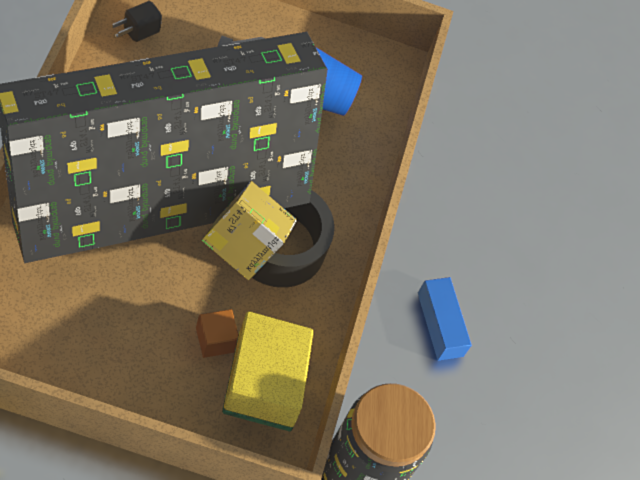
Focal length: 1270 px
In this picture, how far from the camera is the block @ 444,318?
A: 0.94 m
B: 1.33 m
B
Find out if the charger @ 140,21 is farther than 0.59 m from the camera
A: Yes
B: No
A
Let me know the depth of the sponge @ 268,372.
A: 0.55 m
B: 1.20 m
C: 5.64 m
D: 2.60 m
B
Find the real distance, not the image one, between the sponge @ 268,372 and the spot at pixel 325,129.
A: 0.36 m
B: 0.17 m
A
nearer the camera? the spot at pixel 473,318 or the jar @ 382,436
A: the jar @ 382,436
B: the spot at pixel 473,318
A
